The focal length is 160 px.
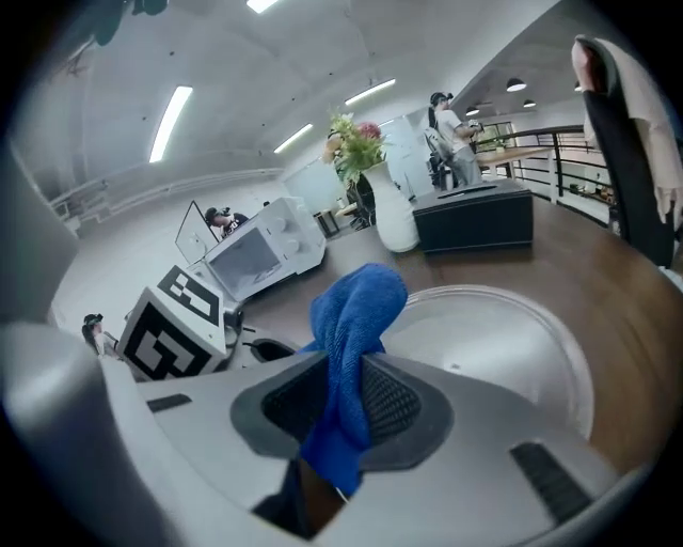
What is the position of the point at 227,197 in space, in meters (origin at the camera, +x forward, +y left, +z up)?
(3.205, 2.809, 1.836)

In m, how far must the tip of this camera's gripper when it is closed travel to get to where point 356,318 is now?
0.03

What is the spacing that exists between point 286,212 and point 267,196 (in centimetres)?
490.6

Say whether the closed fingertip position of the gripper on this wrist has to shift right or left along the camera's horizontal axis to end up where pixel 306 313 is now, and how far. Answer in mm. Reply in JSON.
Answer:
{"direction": "left", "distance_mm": 74}

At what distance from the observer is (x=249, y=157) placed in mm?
3613

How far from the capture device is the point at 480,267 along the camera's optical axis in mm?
211

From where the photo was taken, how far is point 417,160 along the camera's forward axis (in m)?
3.71

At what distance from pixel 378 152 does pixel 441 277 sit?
0.26m

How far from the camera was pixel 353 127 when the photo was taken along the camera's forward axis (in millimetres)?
248

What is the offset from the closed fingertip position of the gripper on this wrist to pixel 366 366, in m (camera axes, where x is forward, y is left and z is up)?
(-0.013, -0.021, -0.007)

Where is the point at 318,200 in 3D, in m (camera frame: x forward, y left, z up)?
(4.592, 0.759, 2.188)

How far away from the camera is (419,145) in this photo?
11.504 ft

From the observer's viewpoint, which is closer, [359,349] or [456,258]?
[359,349]

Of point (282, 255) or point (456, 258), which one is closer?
point (456, 258)

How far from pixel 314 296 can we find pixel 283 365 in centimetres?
31.5

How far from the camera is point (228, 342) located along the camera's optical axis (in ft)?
0.40

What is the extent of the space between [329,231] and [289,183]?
2.18m

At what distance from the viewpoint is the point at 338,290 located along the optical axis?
0.434ft

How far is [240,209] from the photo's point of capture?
11.458 ft

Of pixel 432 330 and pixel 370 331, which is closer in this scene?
pixel 370 331

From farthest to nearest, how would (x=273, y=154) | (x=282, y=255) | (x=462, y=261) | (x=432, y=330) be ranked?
(x=273, y=154), (x=282, y=255), (x=462, y=261), (x=432, y=330)

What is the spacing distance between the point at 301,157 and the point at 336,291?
5551 millimetres

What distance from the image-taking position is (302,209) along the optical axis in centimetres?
58.5

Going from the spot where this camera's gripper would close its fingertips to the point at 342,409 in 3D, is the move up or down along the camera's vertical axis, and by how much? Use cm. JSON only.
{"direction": "down", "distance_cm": 4.3}

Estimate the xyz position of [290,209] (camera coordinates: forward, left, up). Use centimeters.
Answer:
(45.2, 15.8, 18.8)

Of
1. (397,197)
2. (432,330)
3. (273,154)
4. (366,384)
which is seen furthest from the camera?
(273,154)

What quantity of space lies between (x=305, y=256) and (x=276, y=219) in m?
0.15
